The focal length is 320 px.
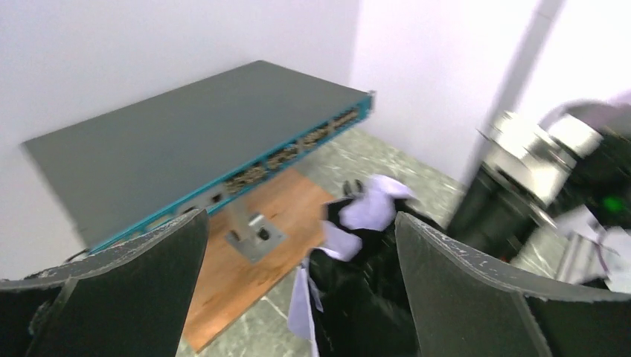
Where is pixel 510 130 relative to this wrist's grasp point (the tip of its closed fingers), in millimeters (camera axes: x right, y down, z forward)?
(160, -57, 101)

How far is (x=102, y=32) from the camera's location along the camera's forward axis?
0.46 m

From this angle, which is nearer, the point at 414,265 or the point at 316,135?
the point at 414,265

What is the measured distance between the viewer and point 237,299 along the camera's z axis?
59.6 centimetres

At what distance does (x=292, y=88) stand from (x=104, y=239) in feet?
1.24

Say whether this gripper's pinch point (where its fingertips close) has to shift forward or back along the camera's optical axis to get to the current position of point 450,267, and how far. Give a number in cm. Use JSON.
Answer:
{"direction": "back", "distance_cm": 6.0}

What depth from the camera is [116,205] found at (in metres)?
0.34

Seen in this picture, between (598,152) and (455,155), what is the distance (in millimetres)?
636

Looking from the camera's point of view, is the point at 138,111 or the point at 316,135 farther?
the point at 138,111

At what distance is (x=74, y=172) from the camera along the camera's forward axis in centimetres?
39.0

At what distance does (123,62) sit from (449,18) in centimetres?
67.8

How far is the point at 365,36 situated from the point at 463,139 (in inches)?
15.43

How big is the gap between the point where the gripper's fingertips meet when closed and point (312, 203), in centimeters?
63.7

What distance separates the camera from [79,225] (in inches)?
12.59

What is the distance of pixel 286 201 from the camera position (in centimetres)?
78.4

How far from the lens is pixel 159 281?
4.03 inches

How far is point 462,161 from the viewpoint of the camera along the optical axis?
87.8 cm

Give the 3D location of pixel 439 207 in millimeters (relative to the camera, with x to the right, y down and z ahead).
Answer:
(320, 68, 822)

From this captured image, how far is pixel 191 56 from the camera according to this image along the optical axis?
0.58m

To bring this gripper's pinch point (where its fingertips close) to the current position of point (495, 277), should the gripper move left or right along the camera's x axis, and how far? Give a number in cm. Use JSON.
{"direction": "right", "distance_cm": 4.9}

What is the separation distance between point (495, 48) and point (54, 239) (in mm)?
946

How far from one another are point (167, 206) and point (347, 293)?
230 mm

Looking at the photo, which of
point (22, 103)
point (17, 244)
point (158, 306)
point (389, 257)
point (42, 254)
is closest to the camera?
point (158, 306)

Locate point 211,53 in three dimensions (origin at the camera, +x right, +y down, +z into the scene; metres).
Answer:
(-0.195, -0.241, 0.604)

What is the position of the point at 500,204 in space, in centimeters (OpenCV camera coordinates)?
(16.4, 2.2, 28.2)

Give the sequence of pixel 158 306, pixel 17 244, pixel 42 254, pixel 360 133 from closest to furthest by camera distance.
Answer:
1. pixel 158 306
2. pixel 17 244
3. pixel 42 254
4. pixel 360 133

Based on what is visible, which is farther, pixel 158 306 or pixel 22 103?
pixel 22 103
